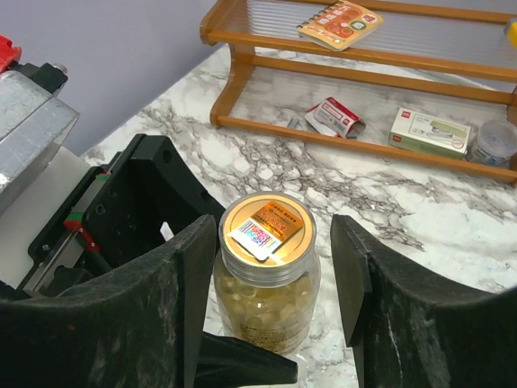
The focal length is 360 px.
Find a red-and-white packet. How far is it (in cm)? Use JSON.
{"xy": [331, 116], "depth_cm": 56.8}
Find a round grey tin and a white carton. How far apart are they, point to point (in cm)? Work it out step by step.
Round grey tin: pixel (494, 141), depth ≈ 50.3 cm
White carton: pixel (431, 131), depth ≈ 53.3 cm
Difference across the image ≈ 8.2 cm
Depth difference = 53.3 − 50.3 = 3.0 cm
Total distance = √(difference across the image² + depth difference²) = √(8.2² + 3.0²) = 8.7 cm
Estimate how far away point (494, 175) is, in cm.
50.0
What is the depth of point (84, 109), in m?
0.61
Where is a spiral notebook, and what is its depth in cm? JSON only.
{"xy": [341, 23], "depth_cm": 49.1}
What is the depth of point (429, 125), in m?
0.54
